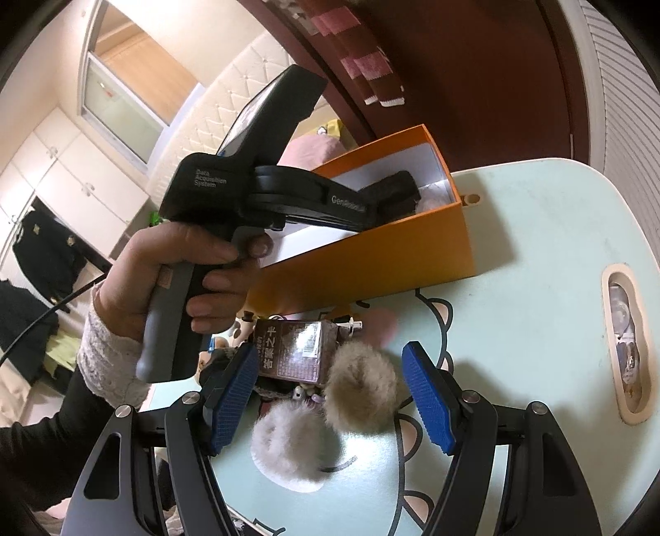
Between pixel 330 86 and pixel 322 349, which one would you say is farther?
pixel 330 86

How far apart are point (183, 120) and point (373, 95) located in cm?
97.1

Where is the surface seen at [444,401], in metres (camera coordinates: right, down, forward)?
(0.038, 0.040, 0.072)

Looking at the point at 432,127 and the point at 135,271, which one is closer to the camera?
the point at 135,271

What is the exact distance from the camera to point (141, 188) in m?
1.644

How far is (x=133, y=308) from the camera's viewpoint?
115 millimetres

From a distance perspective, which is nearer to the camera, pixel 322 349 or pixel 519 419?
pixel 519 419

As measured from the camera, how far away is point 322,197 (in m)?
0.125

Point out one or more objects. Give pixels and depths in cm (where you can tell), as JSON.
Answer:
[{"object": "brown printed packet", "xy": [293, 351], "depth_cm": 16.4}, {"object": "beige pompom", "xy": [361, 384]}, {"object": "table", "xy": [536, 248], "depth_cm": 14.0}, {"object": "white pompom", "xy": [289, 445], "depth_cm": 12.6}, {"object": "oval cut-out handle", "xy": [627, 342]}]

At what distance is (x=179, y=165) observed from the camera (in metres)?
0.090

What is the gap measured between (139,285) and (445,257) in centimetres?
18.3

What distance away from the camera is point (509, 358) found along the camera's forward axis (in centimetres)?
11.8

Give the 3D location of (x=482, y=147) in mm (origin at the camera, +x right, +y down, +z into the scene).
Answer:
(478, -419, 617)

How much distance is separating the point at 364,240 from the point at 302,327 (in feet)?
0.227

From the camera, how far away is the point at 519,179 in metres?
0.178

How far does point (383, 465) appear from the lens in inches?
4.75

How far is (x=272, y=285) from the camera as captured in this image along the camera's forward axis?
201 millimetres

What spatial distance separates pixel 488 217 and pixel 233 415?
221 millimetres
